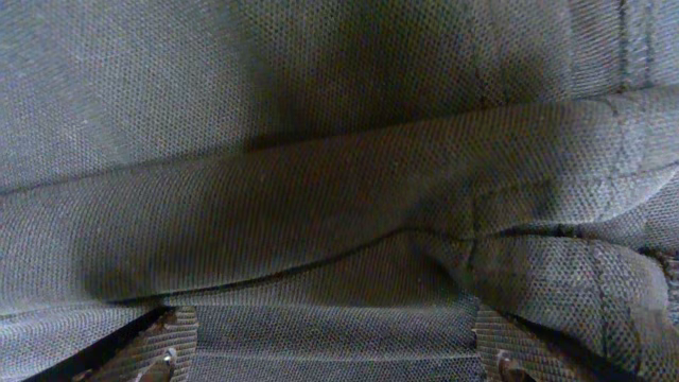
Prompt: How far does the garment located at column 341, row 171 lie from the point of view of this shot (meters)?
Response: around 0.082 metres

Prompt: In the wrist camera image, what side-to-side and up-down translation aligns the tool tip with the garment (meters)?
Response: right: 0.001 metres; up: 0.041 metres

